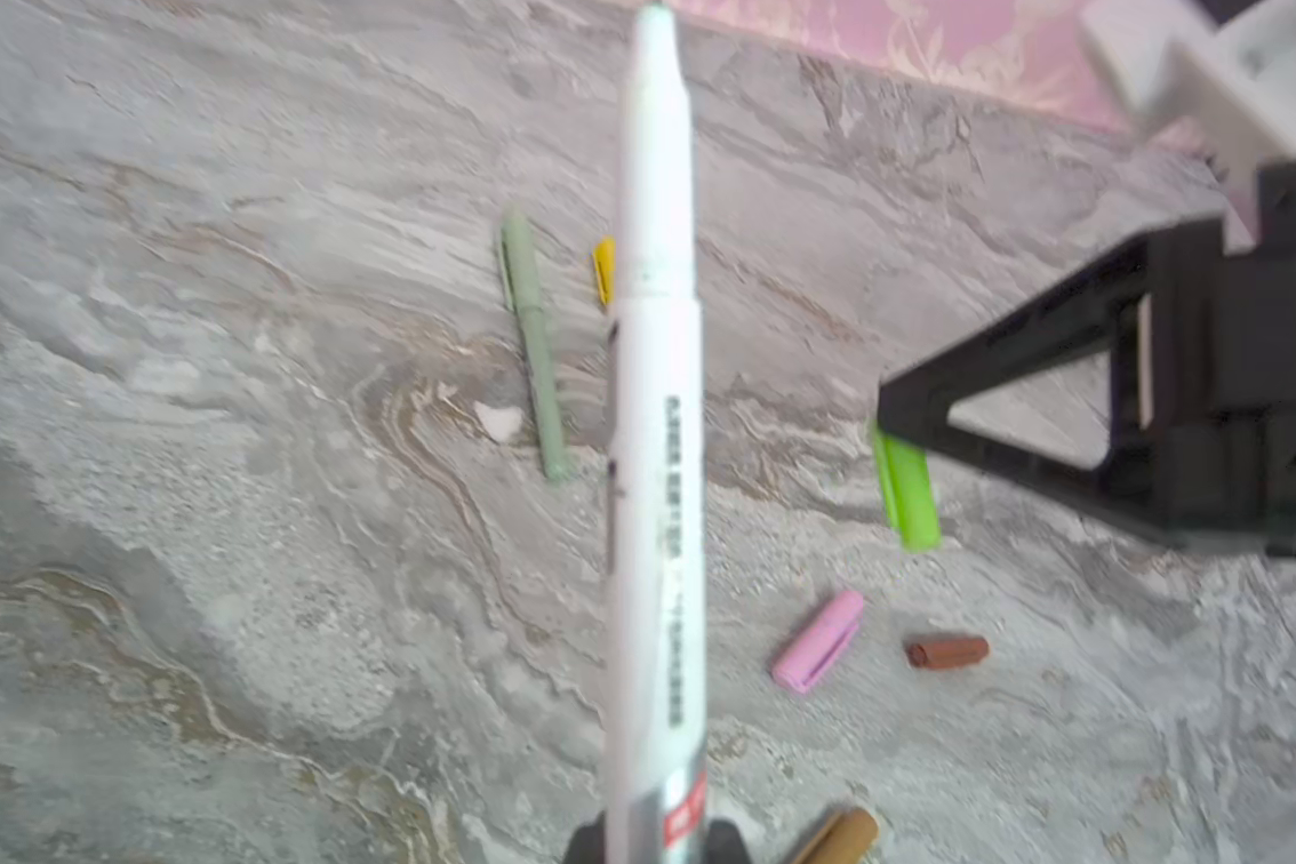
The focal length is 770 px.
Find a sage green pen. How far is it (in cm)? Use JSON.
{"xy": [522, 285], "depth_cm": 37.2}
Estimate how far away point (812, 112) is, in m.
0.557
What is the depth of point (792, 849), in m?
0.304
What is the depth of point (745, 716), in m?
0.323
